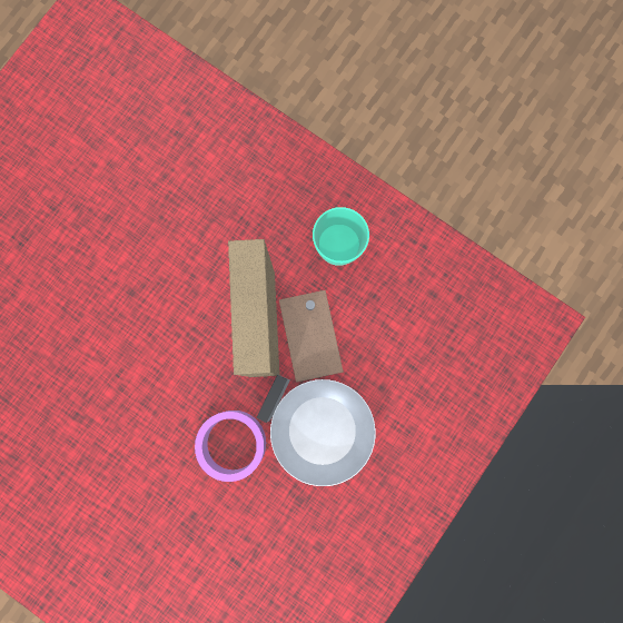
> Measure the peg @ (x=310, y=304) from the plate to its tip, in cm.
Approx. 1.4 cm.
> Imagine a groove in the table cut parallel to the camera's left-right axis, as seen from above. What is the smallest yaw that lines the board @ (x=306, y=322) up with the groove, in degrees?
Approx. 78 degrees.
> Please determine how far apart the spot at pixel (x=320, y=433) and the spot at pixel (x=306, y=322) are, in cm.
Approx. 16.4 cm.
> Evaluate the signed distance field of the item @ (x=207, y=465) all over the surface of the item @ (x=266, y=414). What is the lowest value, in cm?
Approx. 1.2 cm.
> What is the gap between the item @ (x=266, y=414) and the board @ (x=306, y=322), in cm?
Approx. 0.8 cm.
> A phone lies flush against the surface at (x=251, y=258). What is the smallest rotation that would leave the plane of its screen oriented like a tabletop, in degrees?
Approx. 0 degrees.
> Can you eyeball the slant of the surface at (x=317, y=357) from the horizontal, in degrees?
Approx. 0 degrees.
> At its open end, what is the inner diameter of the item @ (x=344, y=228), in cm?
Approx. 7.6 cm.
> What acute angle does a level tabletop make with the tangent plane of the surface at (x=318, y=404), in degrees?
Approx. 0 degrees.
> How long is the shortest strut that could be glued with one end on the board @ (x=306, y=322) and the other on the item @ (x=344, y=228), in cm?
Approx. 4.0 cm.
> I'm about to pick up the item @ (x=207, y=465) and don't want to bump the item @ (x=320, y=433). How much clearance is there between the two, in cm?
Approx. 1.0 cm.
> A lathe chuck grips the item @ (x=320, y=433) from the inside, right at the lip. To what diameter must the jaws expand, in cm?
Approx. 14.6 cm.
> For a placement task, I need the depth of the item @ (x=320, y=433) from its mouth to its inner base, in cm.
Approx. 3.4 cm.
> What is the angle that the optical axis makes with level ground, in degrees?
Approx. 83 degrees.
